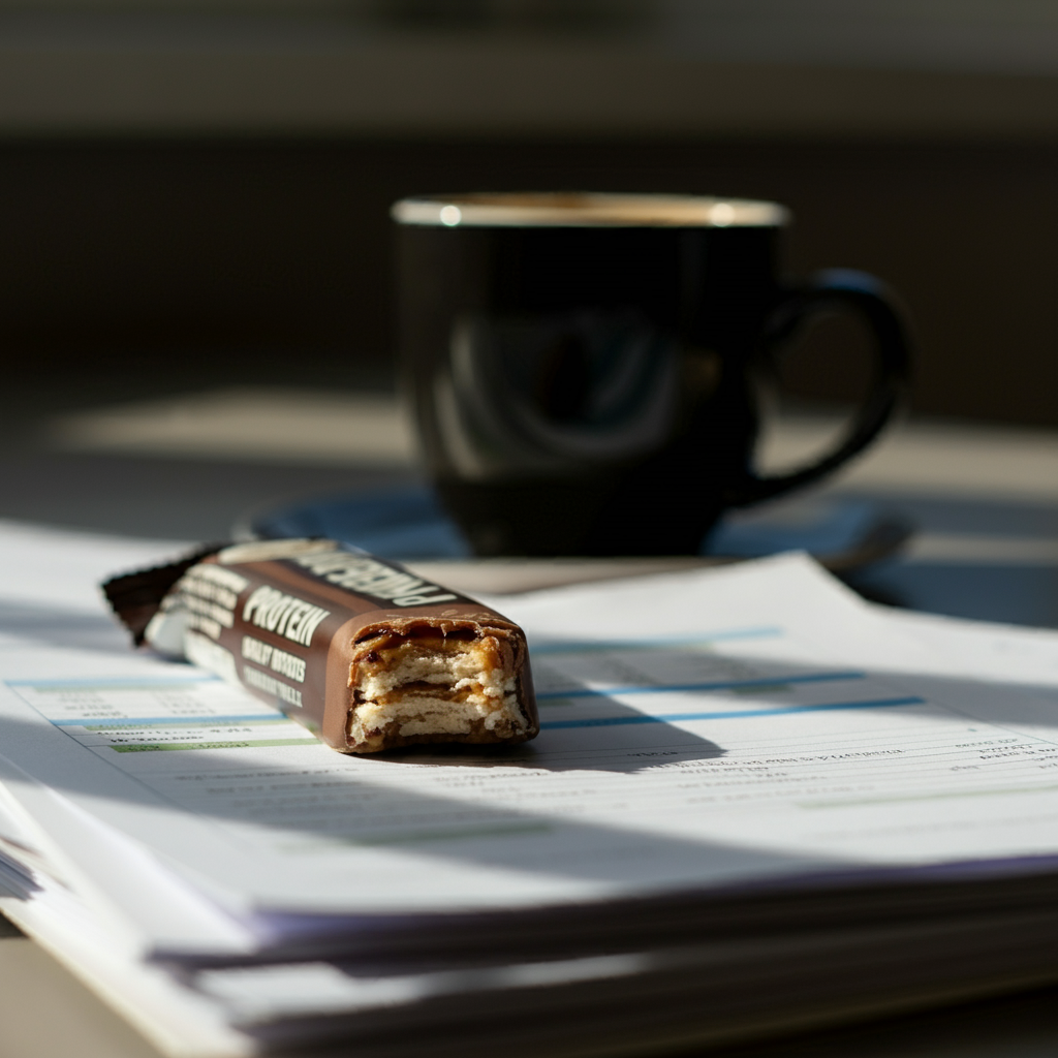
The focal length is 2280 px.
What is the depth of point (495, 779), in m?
0.342
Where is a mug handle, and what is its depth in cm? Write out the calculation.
Position in the image: (883, 381)
Endpoints: (803, 485), (869, 275)
Size in the image = sqrt((869 - 803)^2 + (485 - 275)^2) = 220 px
Real size ≈ 5.0 cm
Distance from the camera = focal length * real size / size in the image = 2280 * 5.0 / 220 = 51.8 cm
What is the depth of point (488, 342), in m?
0.506
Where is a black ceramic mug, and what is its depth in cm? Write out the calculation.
Position in the image: (609, 363)
Endpoints: (401, 359), (905, 367)
Size in the image = sqrt((905 - 401)^2 + (367 - 359)^2) = 504 px
Real size ≈ 11.3 cm
Distance from the camera = focal length * real size / size in the image = 2280 * 11.3 / 504 = 51.1 cm
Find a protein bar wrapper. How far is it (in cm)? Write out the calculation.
Position in the image: (339, 645)
Endpoints: (111, 581), (535, 702)
Size in the image = sqrt((535 - 111)^2 + (702 - 581)^2) = 441 px
Real size ≈ 7.0 cm
Distance from the camera = focal length * real size / size in the image = 2280 * 7.0 / 441 = 36.2 cm
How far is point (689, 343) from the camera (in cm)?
50.6
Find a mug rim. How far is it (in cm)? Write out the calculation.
Position in the image: (586, 211)
Endpoints: (390, 211), (786, 214)
Size in the image = sqrt((786 - 390)^2 + (214 - 211)^2) = 396 px
Real size ≈ 9.2 cm
Distance from the camera = focal length * real size / size in the image = 2280 * 9.2 / 396 = 53.0 cm
